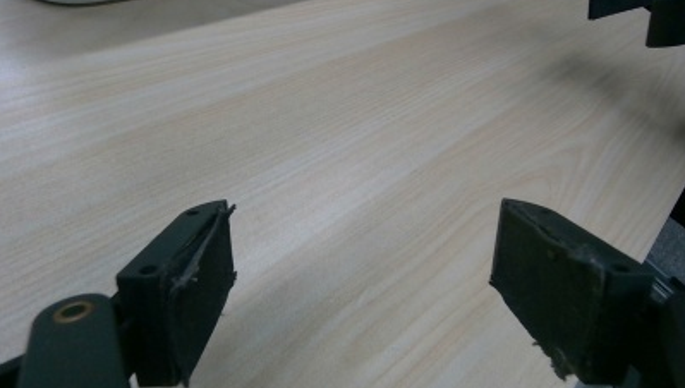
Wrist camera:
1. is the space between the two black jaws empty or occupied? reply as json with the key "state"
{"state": "empty"}
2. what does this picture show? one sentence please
a close view of a pale wood-grain surface with two worn black gripper fingers at the bottom and bits of other dark objects at the top edges.
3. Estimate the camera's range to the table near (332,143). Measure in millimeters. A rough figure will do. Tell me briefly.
The depth of the table near (332,143) is 184 mm.
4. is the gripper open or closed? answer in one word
open
